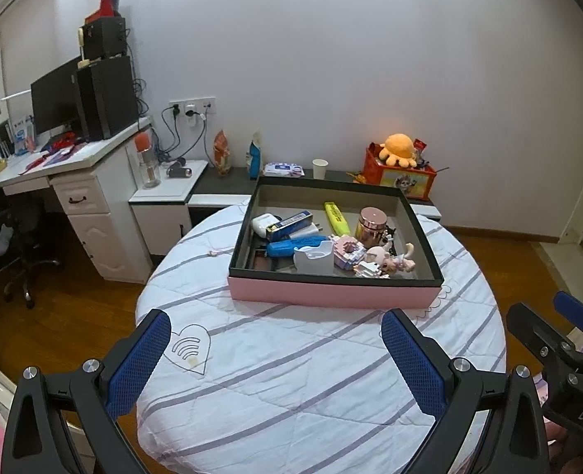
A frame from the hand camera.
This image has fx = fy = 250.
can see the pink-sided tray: yes
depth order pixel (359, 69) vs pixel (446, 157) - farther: pixel (446, 157)
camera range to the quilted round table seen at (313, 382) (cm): 24.4
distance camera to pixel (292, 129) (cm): 118.9
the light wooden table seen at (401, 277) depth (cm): not in this picture
